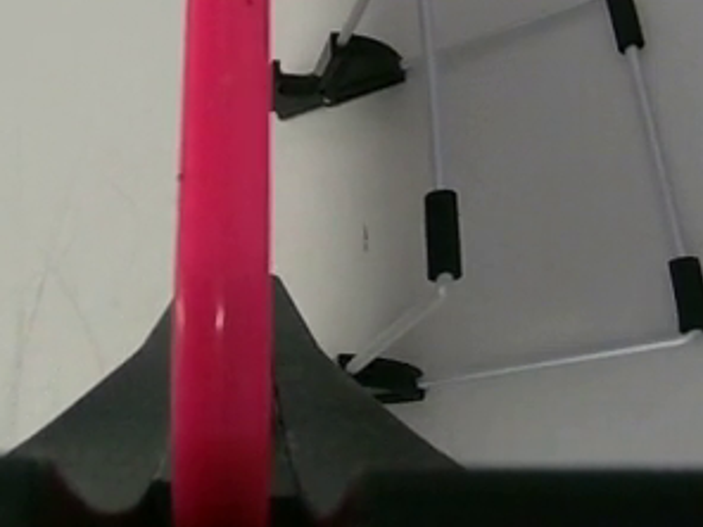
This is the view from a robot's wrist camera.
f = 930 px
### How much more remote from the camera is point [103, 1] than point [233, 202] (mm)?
507 mm

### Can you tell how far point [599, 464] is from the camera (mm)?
344 mm

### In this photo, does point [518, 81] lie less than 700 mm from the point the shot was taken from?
yes

